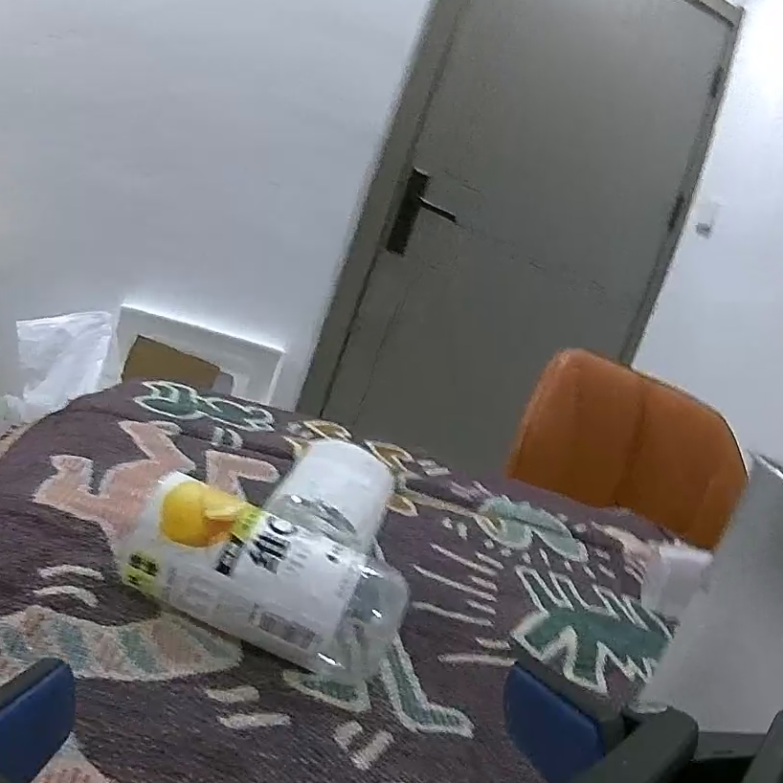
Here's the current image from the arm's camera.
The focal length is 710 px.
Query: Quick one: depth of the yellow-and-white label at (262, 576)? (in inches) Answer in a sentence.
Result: The estimated depth of the yellow-and-white label at (262, 576) from the camera is 12.2 in.
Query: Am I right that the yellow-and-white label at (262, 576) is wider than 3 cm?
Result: Yes.
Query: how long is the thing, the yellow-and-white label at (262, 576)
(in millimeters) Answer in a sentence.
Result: Measured end to end, the yellow-and-white label at (262, 576) is approximately 100 mm.
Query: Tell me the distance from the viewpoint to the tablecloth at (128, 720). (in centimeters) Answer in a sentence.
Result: Measured from the camera, the tablecloth at (128, 720) is 26.9 cm away.
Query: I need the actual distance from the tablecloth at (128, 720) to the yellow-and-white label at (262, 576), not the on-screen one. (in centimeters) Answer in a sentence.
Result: The yellow-and-white label at (262, 576) lies at a distance from the tablecloth at (128, 720) of about 8.6 cm.
